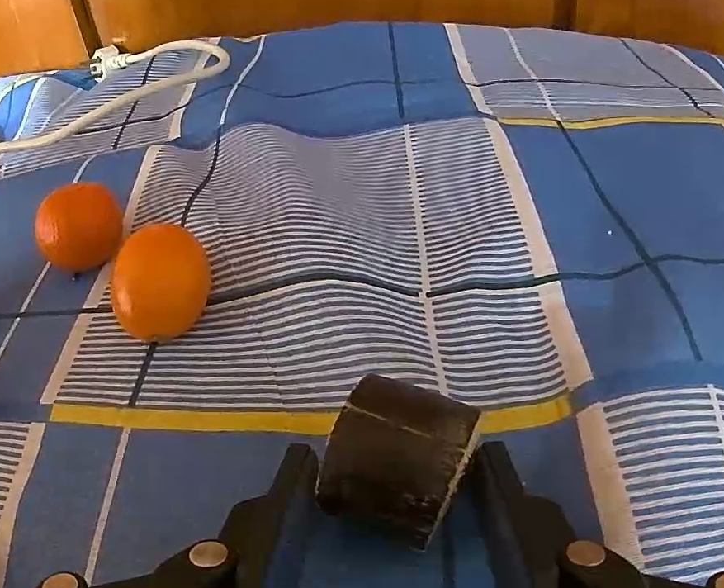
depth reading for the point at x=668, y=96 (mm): 246
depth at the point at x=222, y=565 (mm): 70
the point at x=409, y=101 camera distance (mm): 253
